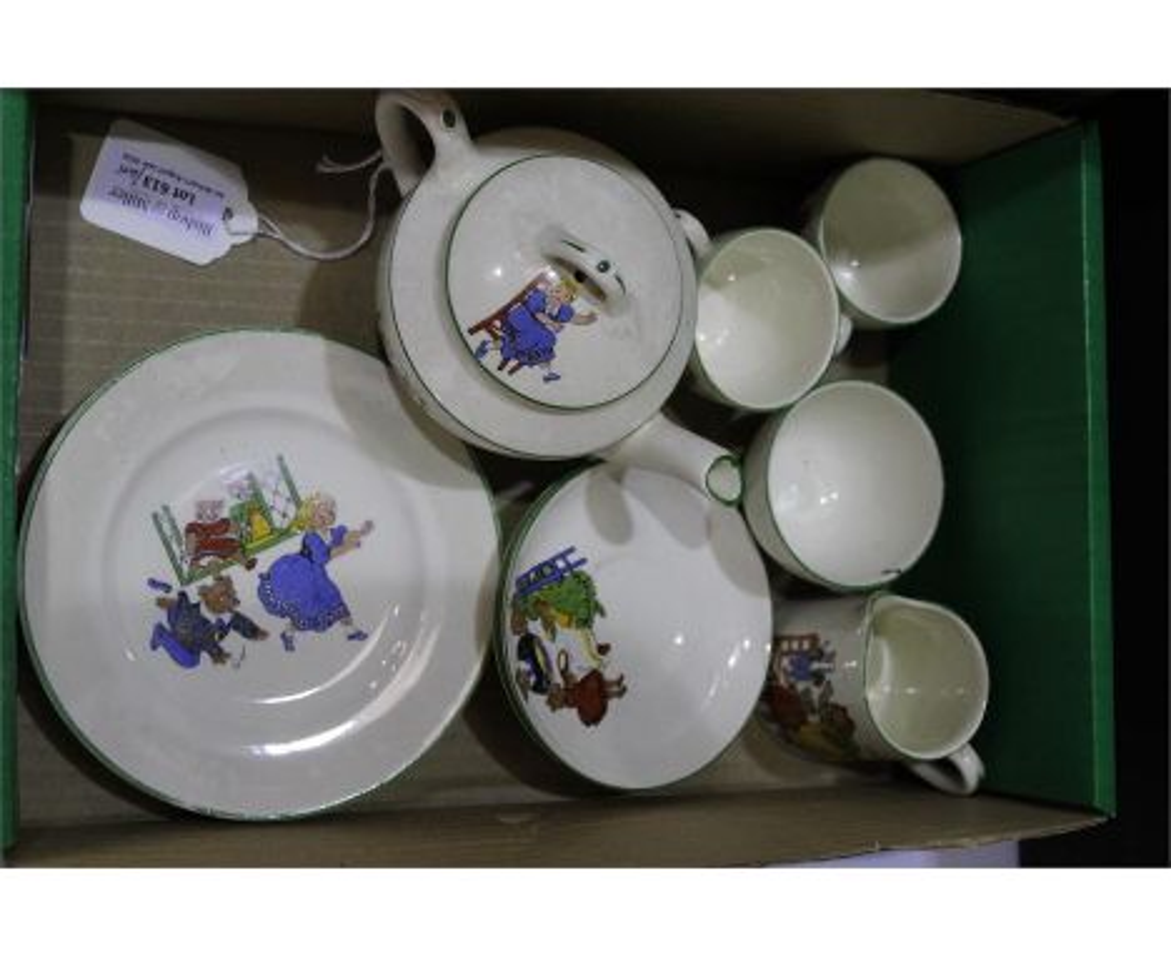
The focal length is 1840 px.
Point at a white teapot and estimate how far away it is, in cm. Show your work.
Position in the image: (536, 291)
Opposite edges: (386, 96), (721, 496)
Size in the image = √((721 - 386)² + (496 - 96)²) = 522 px
True size ≈ 15.8 cm
Distance = focal length · true size / size in the image = 1840 · 15.8 / 522 = 55.7 cm
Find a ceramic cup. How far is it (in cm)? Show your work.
Position in the image: (882, 684)
Opposite edges: (774, 639), (979, 724)
Size in the image = √((979 - 774)² + (724 - 639)²) = 222 px
True size ≈ 7.9 cm
Distance = focal length · true size / size in the image = 1840 · 7.9 / 222 = 65.5 cm
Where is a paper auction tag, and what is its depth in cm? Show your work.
Position in the image: (168, 196)
Opposite edges: (96, 163), (256, 231)
Size in the image = √((256 - 96)² + (231 - 163)²) = 174 px
True size ≈ 5.8 cm
Distance = focal length · true size / size in the image = 1840 · 5.8 / 174 = 61.3 cm
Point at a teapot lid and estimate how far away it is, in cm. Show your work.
Position in the image: (564, 281)
Opposite edges: (514, 163), (614, 399)
Size in the image = √((614 - 514)² + (399 - 163)²) = 256 px
True size ≈ 7.7 cm
Distance = focal length · true size / size in the image = 1840 · 7.7 / 256 = 55.3 cm
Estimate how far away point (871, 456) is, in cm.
66.3
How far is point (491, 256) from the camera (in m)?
0.551
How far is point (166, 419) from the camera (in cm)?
59.0
